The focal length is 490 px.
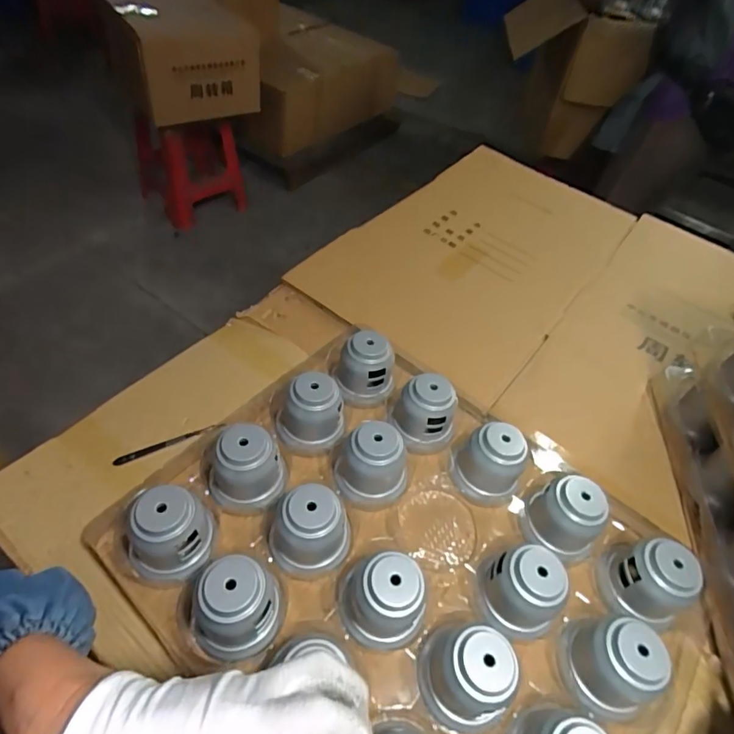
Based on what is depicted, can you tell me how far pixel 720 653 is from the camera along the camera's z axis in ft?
1.75

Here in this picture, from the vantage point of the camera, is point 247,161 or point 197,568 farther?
point 247,161

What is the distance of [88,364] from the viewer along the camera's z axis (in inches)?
63.82

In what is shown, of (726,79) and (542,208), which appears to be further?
(726,79)

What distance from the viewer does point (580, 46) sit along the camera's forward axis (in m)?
1.65

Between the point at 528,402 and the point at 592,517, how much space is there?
0.24m

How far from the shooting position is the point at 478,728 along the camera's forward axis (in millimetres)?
452

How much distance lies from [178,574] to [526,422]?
0.51 meters

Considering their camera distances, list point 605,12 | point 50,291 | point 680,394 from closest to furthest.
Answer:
1. point 680,394
2. point 605,12
3. point 50,291

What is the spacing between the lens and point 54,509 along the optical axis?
55.9cm

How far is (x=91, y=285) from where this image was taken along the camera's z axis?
1.83m

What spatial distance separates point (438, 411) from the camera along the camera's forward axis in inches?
23.97

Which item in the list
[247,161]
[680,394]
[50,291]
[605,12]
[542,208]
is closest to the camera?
[680,394]

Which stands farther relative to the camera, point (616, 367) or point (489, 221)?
point (489, 221)

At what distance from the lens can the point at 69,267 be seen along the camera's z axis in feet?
6.12

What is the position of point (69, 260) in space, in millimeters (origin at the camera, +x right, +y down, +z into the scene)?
(-1172, -422, 1932)

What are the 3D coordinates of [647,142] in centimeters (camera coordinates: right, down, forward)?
(87.5, -69.8, 152.7)

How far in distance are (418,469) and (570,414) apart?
0.29 m

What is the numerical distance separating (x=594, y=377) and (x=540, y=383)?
0.308 ft

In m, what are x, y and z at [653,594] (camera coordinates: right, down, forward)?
(0.300, 0.238, 0.512)

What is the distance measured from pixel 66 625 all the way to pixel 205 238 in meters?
1.99

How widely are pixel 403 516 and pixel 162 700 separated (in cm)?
39.4

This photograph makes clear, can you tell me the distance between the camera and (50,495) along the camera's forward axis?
569mm
